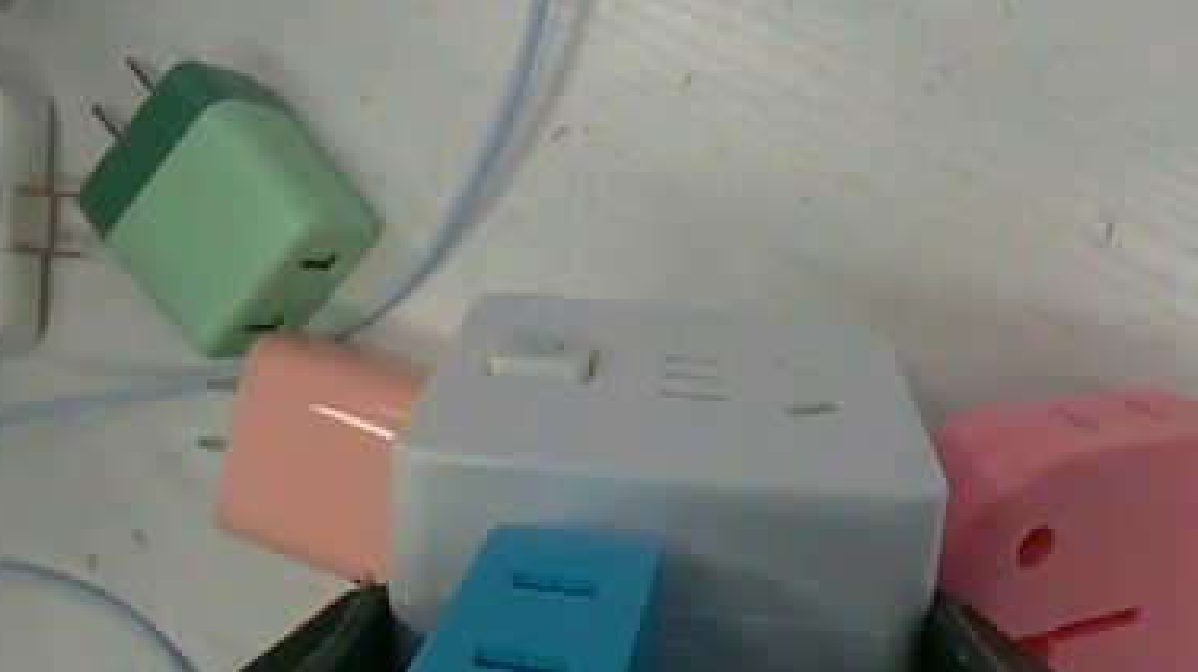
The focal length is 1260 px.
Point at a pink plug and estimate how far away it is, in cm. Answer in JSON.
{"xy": [1110, 517], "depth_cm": 15.7}
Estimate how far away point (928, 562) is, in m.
0.128
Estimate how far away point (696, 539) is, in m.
0.126
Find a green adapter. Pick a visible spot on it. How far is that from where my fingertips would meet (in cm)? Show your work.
Where the fingertips would meet: at (654, 623), depth ≈ 14.9 cm
Green adapter: at (218, 205), depth ≈ 23.5 cm
Ahead = object depth - fingertip depth = 23.5 - 14.9 = 8.6 cm
Right of the fingertips ≈ -8.3 cm
Down from the fingertips ≈ -6.8 cm
Total distance = √(ahead² + right² + down²) = √(8.6² + (-8.3)² + (-6.8)²) = 13.8 cm
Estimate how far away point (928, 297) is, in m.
0.220
